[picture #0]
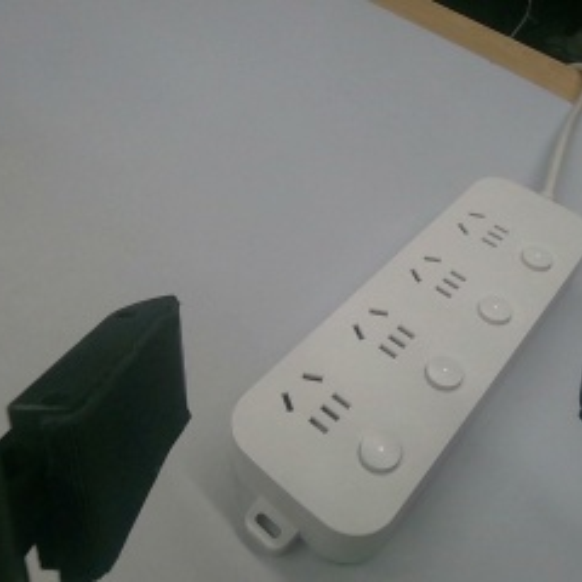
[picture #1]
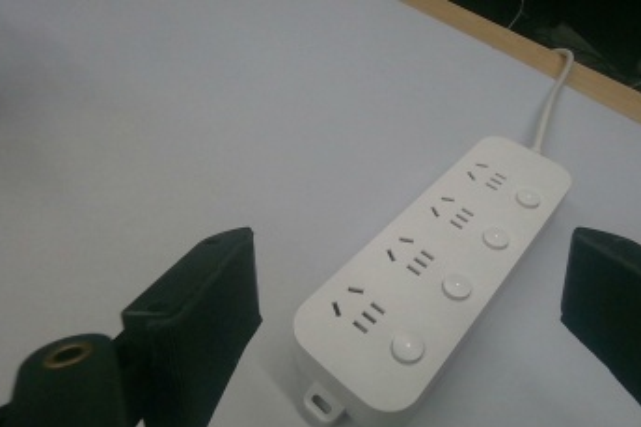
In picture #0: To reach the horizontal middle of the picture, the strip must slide left.
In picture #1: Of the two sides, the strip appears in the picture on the right.
